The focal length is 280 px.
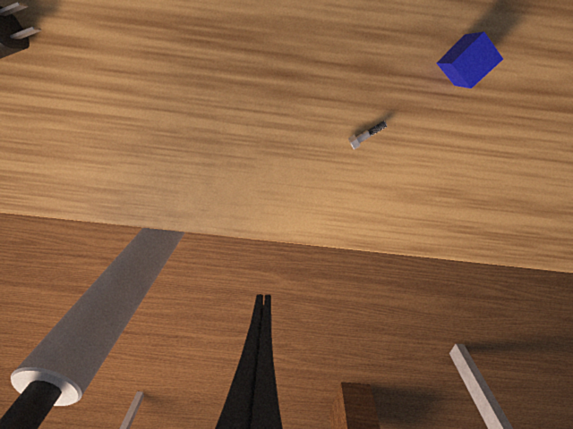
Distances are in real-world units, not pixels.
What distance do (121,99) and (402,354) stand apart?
1.712 m

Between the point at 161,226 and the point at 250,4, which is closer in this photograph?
the point at 250,4

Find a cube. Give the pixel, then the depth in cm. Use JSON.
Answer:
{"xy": [470, 60], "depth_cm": 16.9}

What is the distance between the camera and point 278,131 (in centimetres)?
21.5

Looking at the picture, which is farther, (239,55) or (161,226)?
(161,226)

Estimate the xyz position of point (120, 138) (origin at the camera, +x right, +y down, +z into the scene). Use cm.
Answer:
(-13.2, -6.0, 22.1)

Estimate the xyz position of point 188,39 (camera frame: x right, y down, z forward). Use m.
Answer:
(-0.066, -0.118, 0.187)

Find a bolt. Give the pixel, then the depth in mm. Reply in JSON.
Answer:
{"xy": [366, 135], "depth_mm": 207}

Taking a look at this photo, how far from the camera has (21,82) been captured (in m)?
0.203

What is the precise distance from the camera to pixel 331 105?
204mm

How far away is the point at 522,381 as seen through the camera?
158.4 centimetres

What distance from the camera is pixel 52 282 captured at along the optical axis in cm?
130.9

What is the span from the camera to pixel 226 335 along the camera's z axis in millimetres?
1462

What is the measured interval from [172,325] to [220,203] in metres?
1.428

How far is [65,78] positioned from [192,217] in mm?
137

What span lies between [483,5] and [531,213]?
173 mm

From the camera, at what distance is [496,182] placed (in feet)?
0.755

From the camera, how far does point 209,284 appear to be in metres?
1.286

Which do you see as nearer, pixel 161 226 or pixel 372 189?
pixel 372 189
